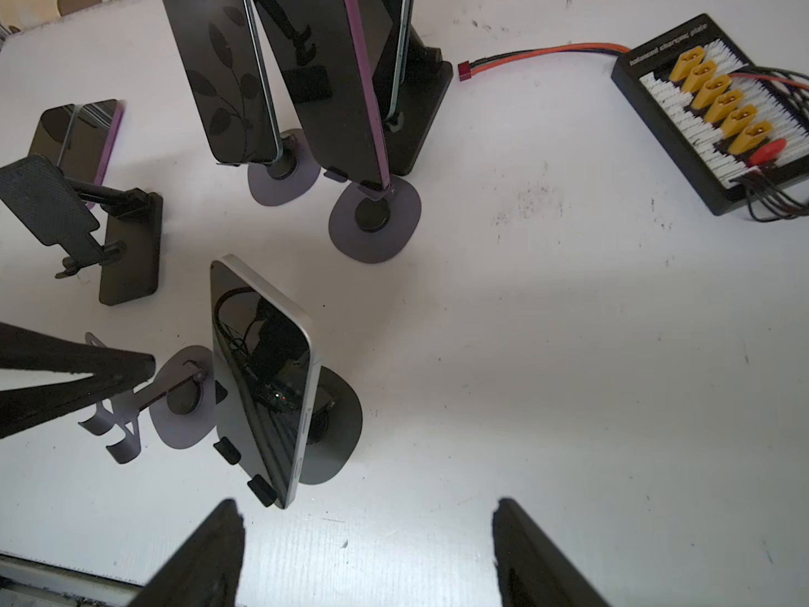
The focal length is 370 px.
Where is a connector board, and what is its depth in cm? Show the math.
Location: (731, 129)
Edge pixels: (664, 34), (777, 185)
Size in the image = sqrt((777 - 664)^2 + (185 - 34)^2) = 189 px
Actual size: about 13.7 cm
Depth = focal length * actual size / size in the image = 370 * 13.7 / 189 = 26.8 cm
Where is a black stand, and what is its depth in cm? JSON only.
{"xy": [44, 198], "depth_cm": 32.6}
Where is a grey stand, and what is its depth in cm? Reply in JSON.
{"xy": [371, 226], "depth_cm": 33.1}
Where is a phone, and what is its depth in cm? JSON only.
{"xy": [209, 12], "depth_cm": 26.7}
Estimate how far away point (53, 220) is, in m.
0.339
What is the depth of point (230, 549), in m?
0.092
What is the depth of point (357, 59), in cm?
19.6
